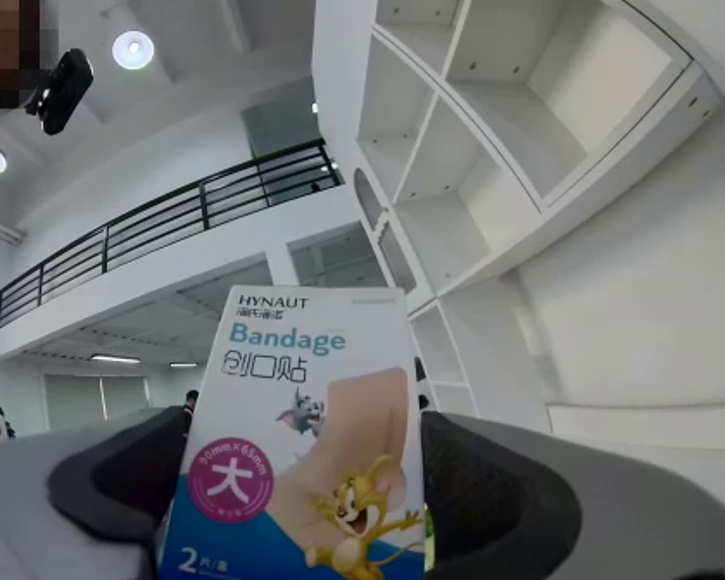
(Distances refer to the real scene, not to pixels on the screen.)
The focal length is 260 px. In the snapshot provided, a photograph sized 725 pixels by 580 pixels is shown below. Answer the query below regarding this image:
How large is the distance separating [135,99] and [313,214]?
4.052m

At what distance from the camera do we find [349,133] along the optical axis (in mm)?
1858

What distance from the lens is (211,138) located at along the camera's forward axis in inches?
116.70

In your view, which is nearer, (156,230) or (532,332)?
(532,332)

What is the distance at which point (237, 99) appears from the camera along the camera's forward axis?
294.9 cm

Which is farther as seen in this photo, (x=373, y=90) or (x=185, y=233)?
(x=185, y=233)

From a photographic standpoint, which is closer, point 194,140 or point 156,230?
point 156,230

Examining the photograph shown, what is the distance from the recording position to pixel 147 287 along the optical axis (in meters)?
2.086

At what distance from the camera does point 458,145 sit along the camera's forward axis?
25.47 inches

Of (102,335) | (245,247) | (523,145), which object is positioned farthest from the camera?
(102,335)

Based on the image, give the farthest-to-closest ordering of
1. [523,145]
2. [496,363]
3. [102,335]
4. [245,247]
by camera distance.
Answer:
[102,335] > [245,247] > [496,363] > [523,145]

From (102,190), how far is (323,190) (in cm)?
349.2

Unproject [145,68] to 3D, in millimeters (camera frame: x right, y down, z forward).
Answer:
(-3118, -3541, 2403)

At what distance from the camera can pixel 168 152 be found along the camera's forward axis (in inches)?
111.34

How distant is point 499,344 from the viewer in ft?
2.423

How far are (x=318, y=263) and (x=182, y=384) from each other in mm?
5017

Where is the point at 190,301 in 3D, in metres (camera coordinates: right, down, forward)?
(-2.296, 0.155, 3.027)

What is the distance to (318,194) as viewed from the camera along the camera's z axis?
2479 mm

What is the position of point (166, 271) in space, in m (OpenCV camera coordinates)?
(-1.939, -0.188, 2.142)

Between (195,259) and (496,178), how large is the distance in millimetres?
2493

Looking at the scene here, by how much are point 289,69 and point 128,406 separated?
7952mm

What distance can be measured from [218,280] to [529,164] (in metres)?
3.180

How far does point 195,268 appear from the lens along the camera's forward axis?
7.153 feet
